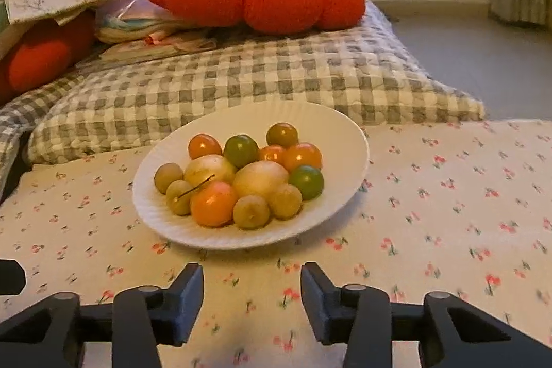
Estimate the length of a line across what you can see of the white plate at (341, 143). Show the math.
Actual size ≈ 20.5 cm
Opposite edges: (133, 199), (368, 152)
Apparent size = √((368 - 133)² + (199 - 152)²) = 240 px
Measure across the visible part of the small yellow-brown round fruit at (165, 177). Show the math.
Actual size ≈ 2.9 cm
Opposite edges: (155, 186), (179, 165)
Apparent size = √((179 - 155)² + (186 - 165)²) = 32 px
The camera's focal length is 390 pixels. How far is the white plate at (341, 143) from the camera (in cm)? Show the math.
Distance = focal length · actual size / apparent size = 390 · 20.5 / 240 = 33.3 cm
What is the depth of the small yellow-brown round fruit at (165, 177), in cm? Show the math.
Distance = focal length · actual size / apparent size = 390 · 2.9 / 32 = 35.3 cm
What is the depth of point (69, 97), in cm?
51.1
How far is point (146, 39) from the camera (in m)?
0.66
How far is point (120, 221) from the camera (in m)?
0.37
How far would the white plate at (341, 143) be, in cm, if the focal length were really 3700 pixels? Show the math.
Distance = focal length · actual size / apparent size = 3700 · 20.5 / 240 = 316.0 cm
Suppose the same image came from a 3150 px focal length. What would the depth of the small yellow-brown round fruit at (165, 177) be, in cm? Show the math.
Distance = focal length · actual size / apparent size = 3150 · 2.9 / 32 = 285.5 cm
